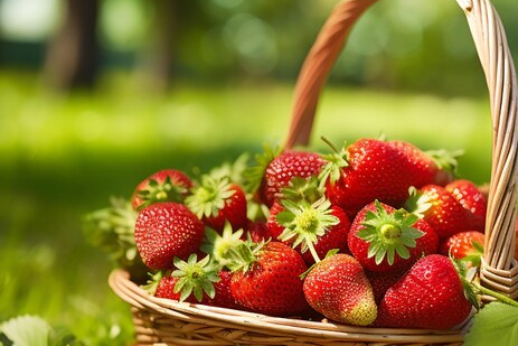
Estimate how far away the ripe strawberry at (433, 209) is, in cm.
79.9
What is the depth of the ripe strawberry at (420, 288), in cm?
73.8
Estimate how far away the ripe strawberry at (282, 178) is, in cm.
82.1
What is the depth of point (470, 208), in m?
0.82
